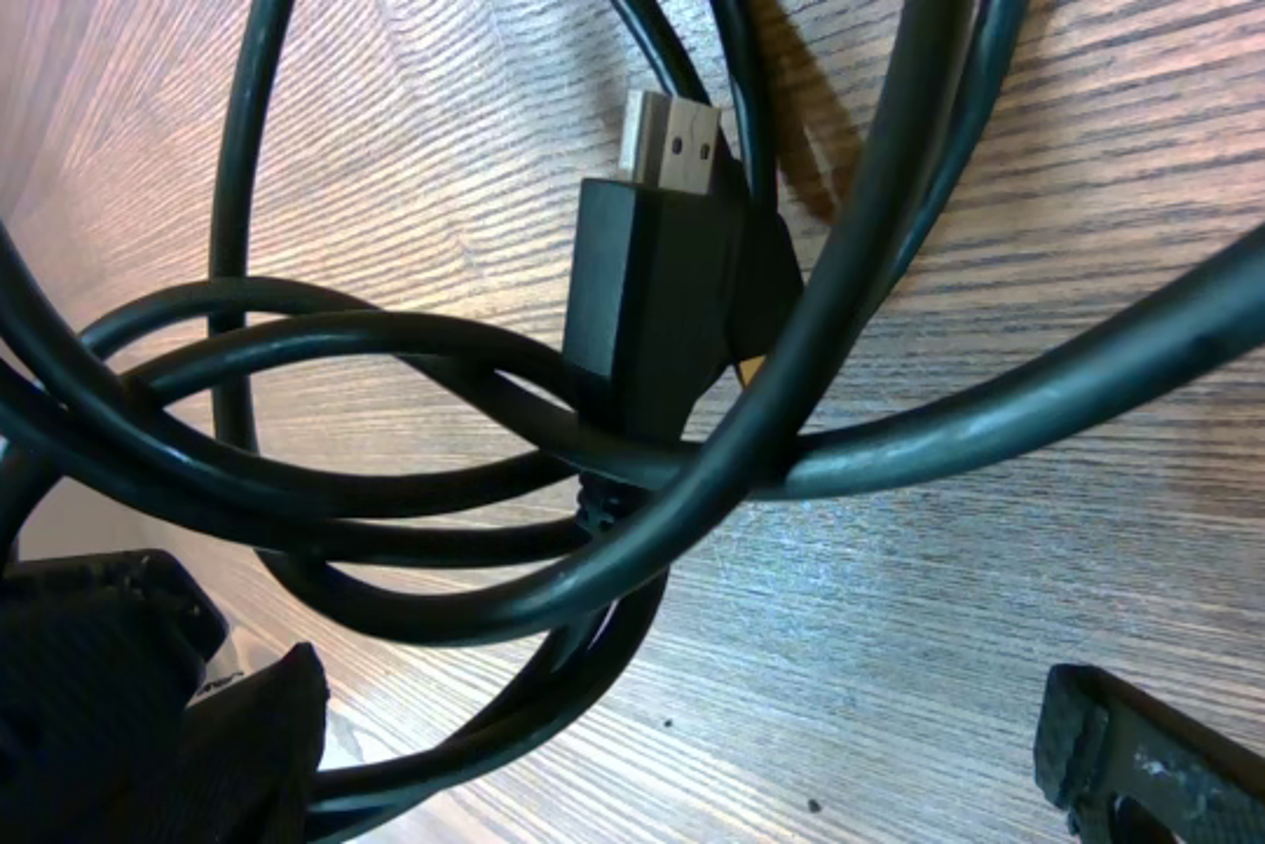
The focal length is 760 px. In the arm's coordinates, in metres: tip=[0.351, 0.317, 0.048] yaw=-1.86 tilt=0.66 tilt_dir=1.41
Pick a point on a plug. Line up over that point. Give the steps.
Plug: at (652, 259)
Where the gripper would land: (894, 490)
Error right in the picture ≈ -0.017 m
Error up in the picture ≈ 0.049 m
Picture right, in the arm's axes = (cos(yaw), sin(yaw)) = (cos(-1.86), sin(-1.86)) = (-0.285, -0.958)
Picture up, in the arm's axes = (-sin(yaw), cos(yaw)) = (0.958, -0.285)
Move = error right · picture right + error up · picture up = -0.017 · (-0.285, -0.958) + 0.049 · (0.958, -0.285) = (0.052, 0.002) m
New position = tip + move = (0.351, 0.317) + (0.052, 0.002) = (0.403, 0.319) m
Length of the move = √(0.052² + 0.002²) = 0.052 m
Lined up before the move (within 0.02 m)? 0.052 ≥ 0.02, so no
